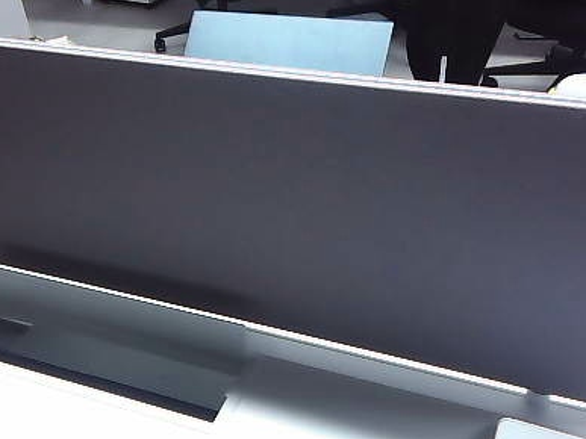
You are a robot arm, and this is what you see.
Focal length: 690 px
Estimate the camera's range to the spot at <134, 403>. No need to be exact.
approximately 76 centimetres
Is the spot at <573, 359> nearer than 40 centimetres to the camera or not?
nope
Depth estimate for the spot at <402, 377>, please. No need to be exact.
approximately 78 centimetres
